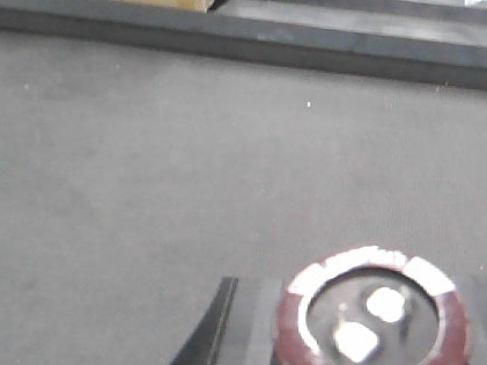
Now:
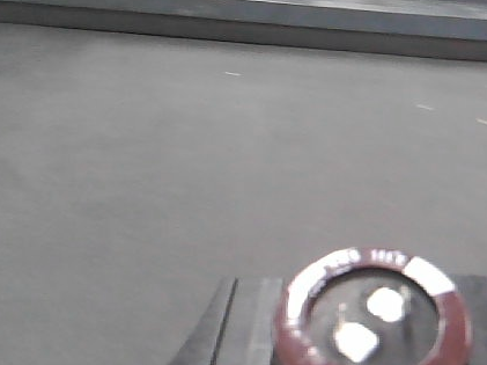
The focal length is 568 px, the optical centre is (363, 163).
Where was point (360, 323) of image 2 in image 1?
moved
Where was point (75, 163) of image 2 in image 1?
[148, 198]
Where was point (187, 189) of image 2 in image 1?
[262, 234]
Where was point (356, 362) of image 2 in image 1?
moved
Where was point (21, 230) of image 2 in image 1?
[90, 271]
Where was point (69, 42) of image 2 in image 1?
[146, 63]
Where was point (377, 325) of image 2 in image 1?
moved
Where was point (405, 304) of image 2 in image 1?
moved
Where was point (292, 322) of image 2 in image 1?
moved
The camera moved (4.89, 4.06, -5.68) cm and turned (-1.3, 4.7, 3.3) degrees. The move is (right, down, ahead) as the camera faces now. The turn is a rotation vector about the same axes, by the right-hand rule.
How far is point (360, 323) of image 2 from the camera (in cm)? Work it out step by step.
In image 1: it moved, so can't triangulate
Depth by eye ≈ 9.2 cm
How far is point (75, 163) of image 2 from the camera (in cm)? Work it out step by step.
In image 1: (148, 198)
Lens distortion: small
Corrected for the turn = (148, 198) rotated by (1.3, -4.7, -3.3) degrees = (95, 200)
Disparity in y = 200 − 163 = 37 px
Pixels from centre = 200 − 163 = 37 px
Depth = (focal length × move down − pixels from centre × move ahead) / disparity = (568 × 4.06 − 37 × (-5.68)) / 37 = (2306.08 − (-210.16)) / 37 = 2516.24 / 37 = 68.0 cm
